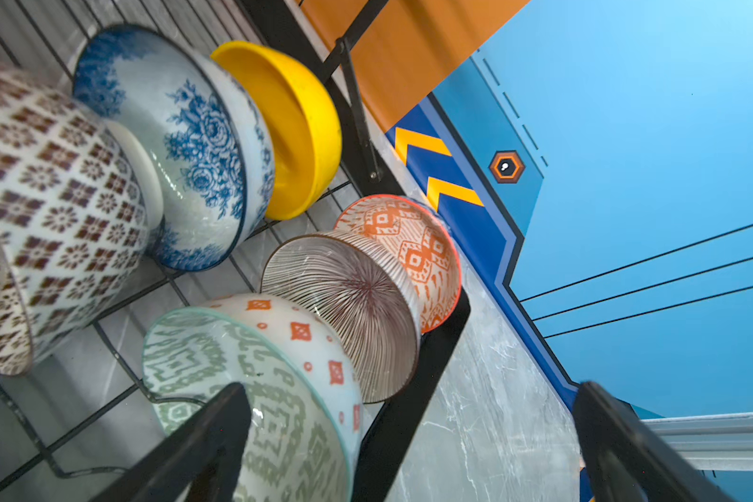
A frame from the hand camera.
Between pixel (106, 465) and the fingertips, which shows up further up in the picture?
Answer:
The fingertips
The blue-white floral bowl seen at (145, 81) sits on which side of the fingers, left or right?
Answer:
Left
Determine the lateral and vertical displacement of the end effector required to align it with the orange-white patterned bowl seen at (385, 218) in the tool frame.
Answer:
Left 2.2 cm, down 2.4 cm
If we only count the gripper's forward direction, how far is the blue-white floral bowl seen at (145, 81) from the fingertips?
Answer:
Approx. 10.2 cm
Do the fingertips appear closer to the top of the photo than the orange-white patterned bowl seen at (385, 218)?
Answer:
No
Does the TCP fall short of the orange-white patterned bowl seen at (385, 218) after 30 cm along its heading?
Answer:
No
